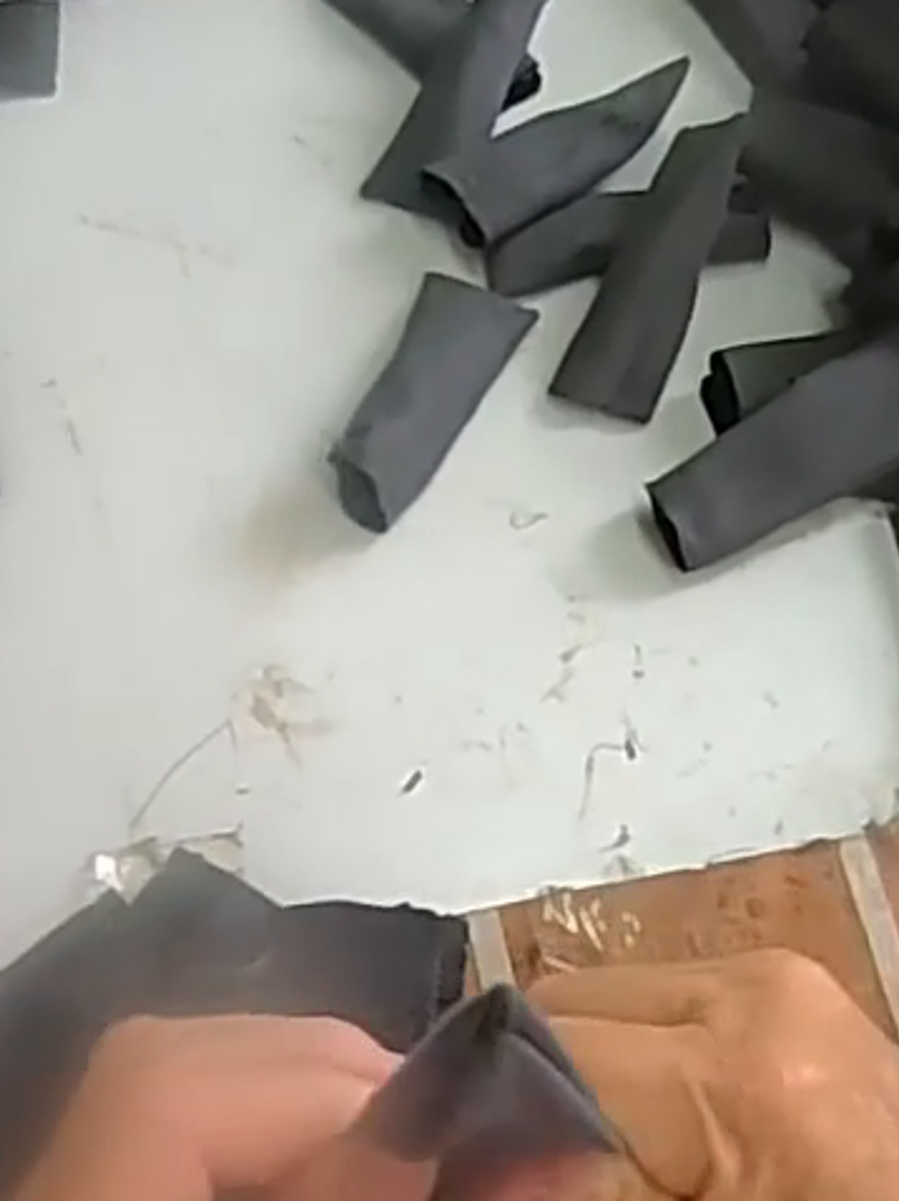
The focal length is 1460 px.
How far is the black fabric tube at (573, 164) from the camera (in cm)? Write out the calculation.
Opposite edges: (424, 181), (690, 63)
Physical size ≈ 10.6 cm
Size in pixels = √((690 − 424)² + (181 − 63)²) = 291 px
Depth = focal length × physical size ÷ size in pixels = 1460 × 10.6 ÷ 291 = 53.2 cm
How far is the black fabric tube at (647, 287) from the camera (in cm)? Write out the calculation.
Opposite edges: (732, 116), (607, 415)
Physical size ≈ 11.1 cm
Size in pixels = √((732 − 607)² + (415 − 116)²) = 324 px
Depth = focal length × physical size ÷ size in pixels = 1460 × 11.1 ÷ 324 = 50.0 cm
